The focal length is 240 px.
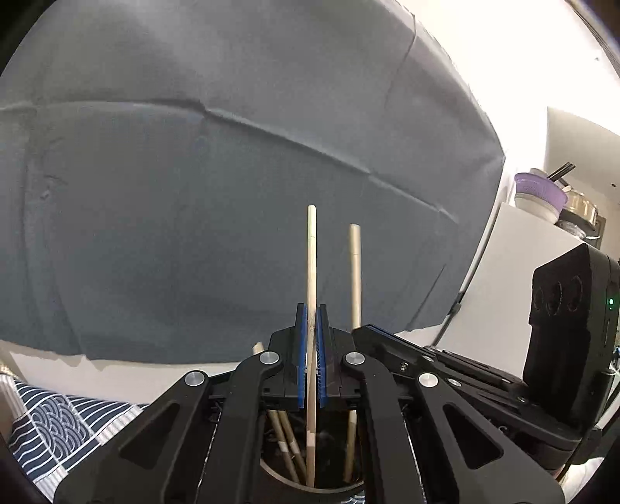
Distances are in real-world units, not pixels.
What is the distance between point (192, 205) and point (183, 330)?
0.503 feet

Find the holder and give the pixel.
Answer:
(279, 475)

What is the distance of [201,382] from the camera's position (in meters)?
0.061

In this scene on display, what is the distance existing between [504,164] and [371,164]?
647 millimetres

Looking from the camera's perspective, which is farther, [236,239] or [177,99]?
[236,239]

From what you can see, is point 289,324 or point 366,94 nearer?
point 366,94

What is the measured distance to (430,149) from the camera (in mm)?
329

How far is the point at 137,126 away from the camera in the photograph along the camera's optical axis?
0.144m

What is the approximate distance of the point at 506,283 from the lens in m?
0.584

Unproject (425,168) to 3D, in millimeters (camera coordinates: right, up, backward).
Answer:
(191, 139, -340)

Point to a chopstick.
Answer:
[310, 271]

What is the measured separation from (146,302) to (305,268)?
19.8 cm

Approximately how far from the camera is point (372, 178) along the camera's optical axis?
0.294 metres

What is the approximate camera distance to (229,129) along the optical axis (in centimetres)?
18.8

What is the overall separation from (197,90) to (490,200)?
76.7 cm

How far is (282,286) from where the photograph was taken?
0.297m

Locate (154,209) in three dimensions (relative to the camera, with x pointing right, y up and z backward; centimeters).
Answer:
(-14.2, 4.0, -18.4)

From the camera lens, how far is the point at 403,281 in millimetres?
446

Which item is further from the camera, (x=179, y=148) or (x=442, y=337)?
(x=442, y=337)
